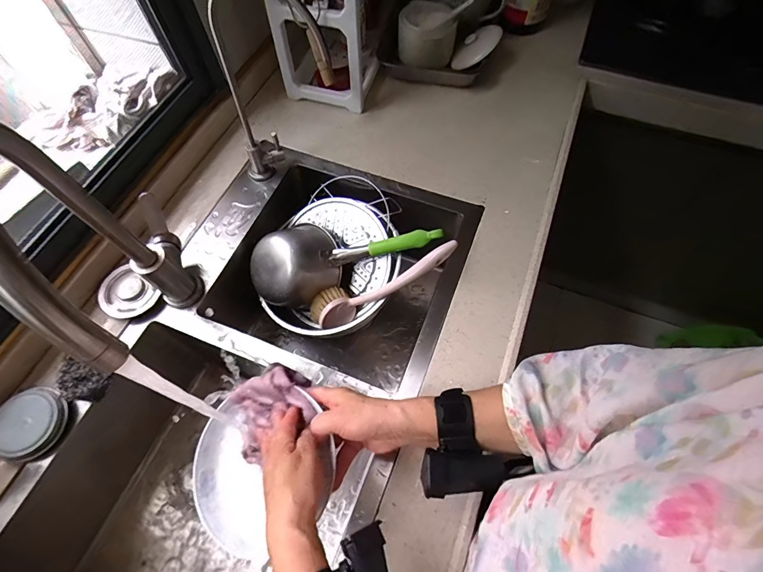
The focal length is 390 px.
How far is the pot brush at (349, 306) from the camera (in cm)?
57.5
